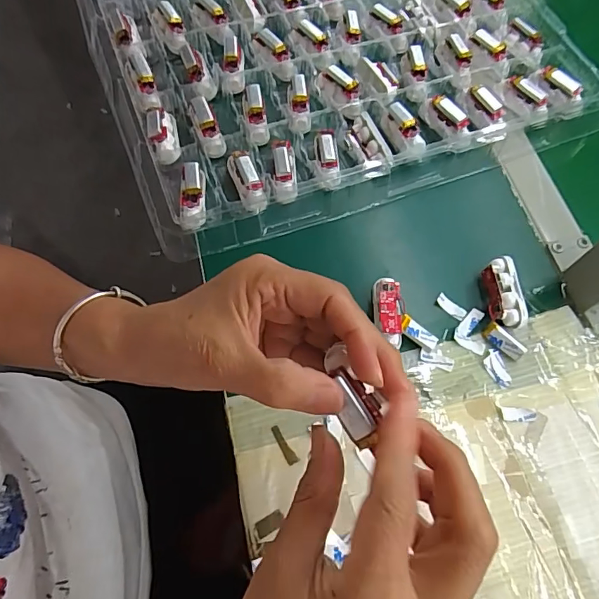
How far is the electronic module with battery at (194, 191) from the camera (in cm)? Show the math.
Edges: (193, 161), (192, 230)
Real size: about 5.8 cm
Size in the image = sqrt((193 - 192)^2 + (230 - 161)^2) = 69 px
Focal length: about 460 px
Distance from the camera = focal length * real size / size in the image = 460 * 5.8 / 69 = 38.7 cm
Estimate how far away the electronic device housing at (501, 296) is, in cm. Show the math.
Edges: (495, 258), (515, 328)
Real size: about 6.0 cm
Size in the image = sqrt((515 - 495)^2 + (328 - 258)^2) = 73 px
Distance from the camera = focal length * real size / size in the image = 460 * 6.0 / 73 = 37.8 cm
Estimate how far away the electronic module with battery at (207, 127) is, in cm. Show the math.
Edges: (194, 97), (219, 158)
Real size: about 6.1 cm
Size in the image = sqrt((219 - 194)^2 + (158 - 97)^2) = 66 px
Distance from the camera = focal length * real size / size in the image = 460 * 6.1 / 66 = 42.5 cm
